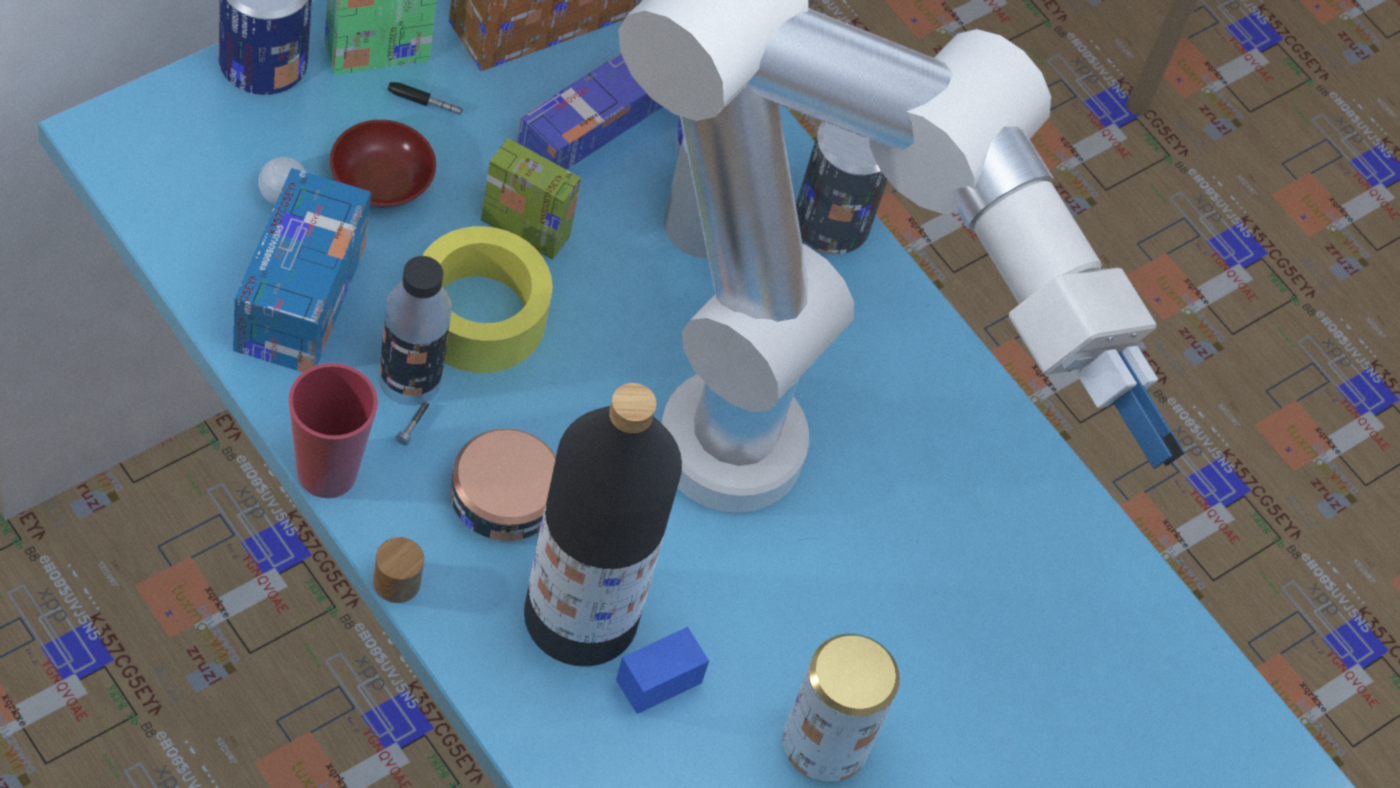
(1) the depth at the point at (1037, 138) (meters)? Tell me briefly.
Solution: The distance between the lens and the point at (1037, 138) is 3.67 m.
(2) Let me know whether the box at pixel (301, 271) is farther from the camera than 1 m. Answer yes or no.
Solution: Yes.
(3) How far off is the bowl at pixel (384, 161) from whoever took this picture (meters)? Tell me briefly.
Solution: Along the camera's viewing axis, the bowl at pixel (384, 161) is 2.48 m out.
